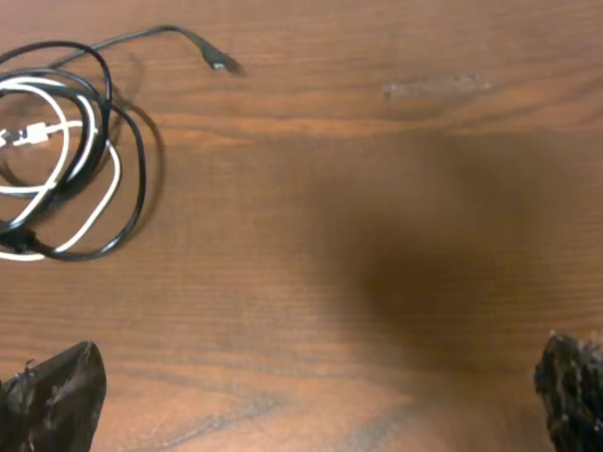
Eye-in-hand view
### Is the point at <17, 402> further back in the scene than the point at <69, 112>? (Y/N)
N

### Can you tell how far the point at <245, 351> is from the camera in millimetres? A rough figure will do.
266 millimetres

### Checking: how far is the point at <56, 55> from my camera right now in millimetres? A rough figure will do.
391 millimetres

### Identify the one closer to the camera: the point at <113, 440> or the point at <140, 33>.
The point at <113, 440>

### Estimate the camera's range to the point at <470, 56>. Use millimetres. A rough figure will do.
335 millimetres

### The point at <140, 33> to the point at <113, 440>, how far in millimetres? A rough figure will do.
327 millimetres

